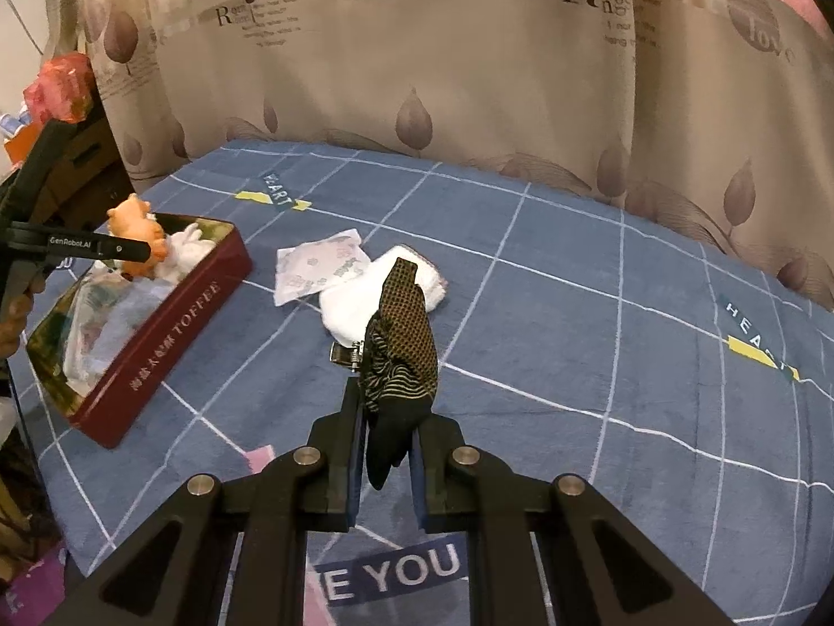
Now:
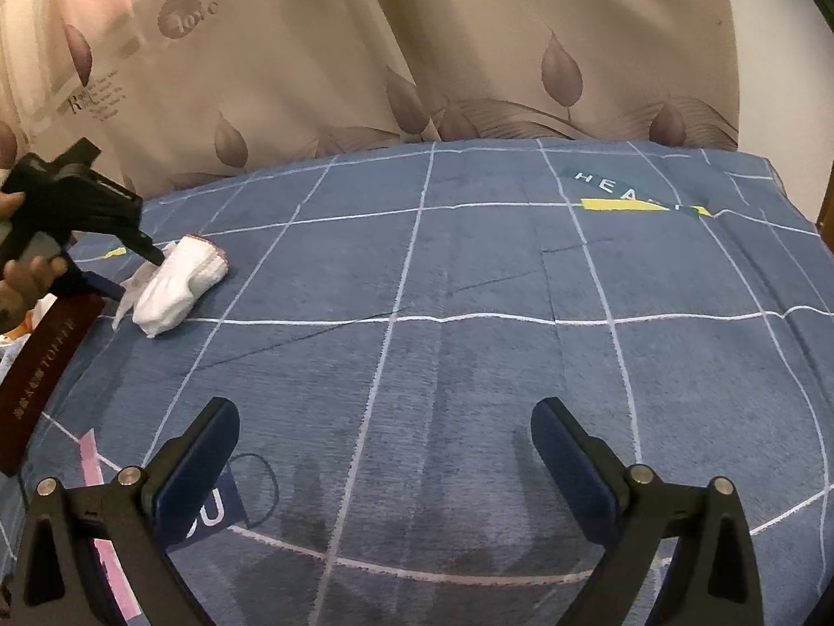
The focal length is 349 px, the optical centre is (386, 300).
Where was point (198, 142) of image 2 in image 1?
[377, 108]
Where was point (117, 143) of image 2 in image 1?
[270, 73]
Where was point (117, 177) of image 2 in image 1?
[257, 106]
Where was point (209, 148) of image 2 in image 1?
[388, 119]
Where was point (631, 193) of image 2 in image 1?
[757, 339]
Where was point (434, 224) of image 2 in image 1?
[632, 324]
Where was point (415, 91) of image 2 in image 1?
[628, 162]
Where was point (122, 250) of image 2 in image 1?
[266, 197]
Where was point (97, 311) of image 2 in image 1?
[243, 275]
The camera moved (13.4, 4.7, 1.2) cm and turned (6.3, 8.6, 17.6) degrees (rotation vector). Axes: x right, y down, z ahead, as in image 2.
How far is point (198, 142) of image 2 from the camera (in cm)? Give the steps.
In image 1: (377, 108)
Lens distortion: too large to triangulate
Depth ≈ 43.7 cm
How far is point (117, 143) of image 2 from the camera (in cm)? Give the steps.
In image 1: (270, 73)
Lens distortion: too large to triangulate
Depth ≈ 44.2 cm
